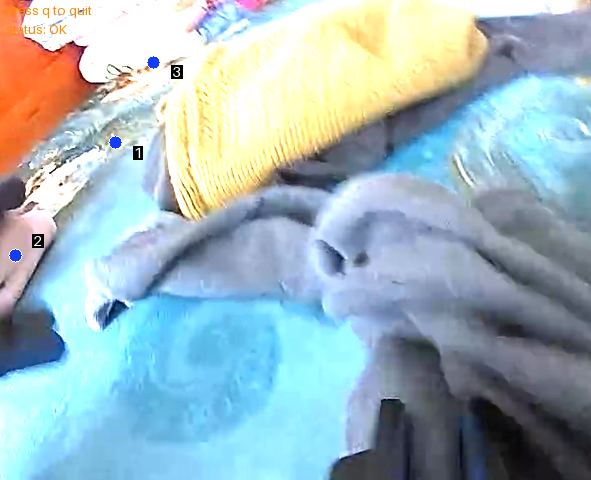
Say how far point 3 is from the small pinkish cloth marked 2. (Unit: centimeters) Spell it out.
Sixty-nine centimetres

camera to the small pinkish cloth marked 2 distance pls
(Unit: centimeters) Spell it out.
Fifty-two centimetres

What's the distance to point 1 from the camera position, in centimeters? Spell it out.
Seventy-nine centimetres

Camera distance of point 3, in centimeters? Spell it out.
One hundred eight centimetres

